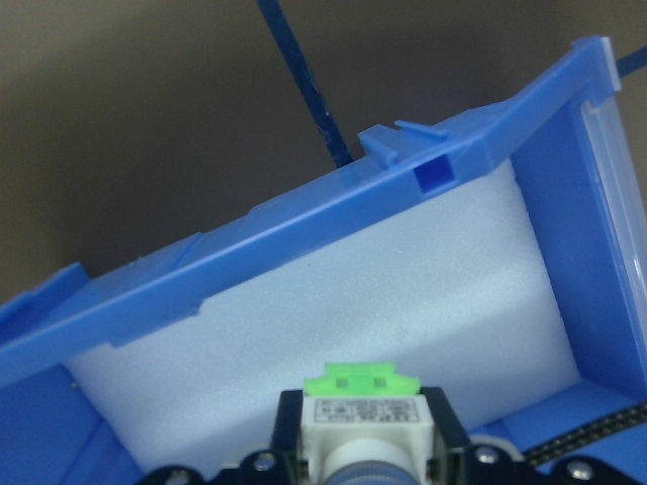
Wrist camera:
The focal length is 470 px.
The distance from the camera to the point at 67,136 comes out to 260 millimetres.
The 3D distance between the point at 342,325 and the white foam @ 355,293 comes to 21 millimetres.
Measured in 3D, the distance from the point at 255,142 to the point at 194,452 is 195 millimetres.
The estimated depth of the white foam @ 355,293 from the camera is 273 millimetres.
